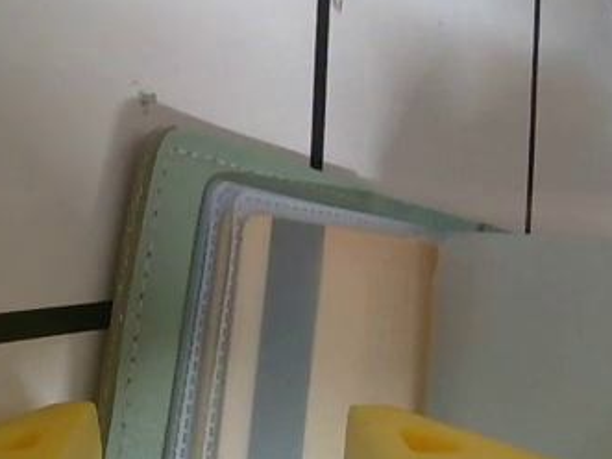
If the gold-brown credit card at (281, 426) were knocked directly away from the pale grey card at (596, 371), would it slide toward the left or right edge of the picture?
1. left
2. right
1.
If the pale grey card at (596, 371) were pulled directly toward the gold-brown credit card at (281, 426), would it move to the right or left in the image?
1. right
2. left
2.
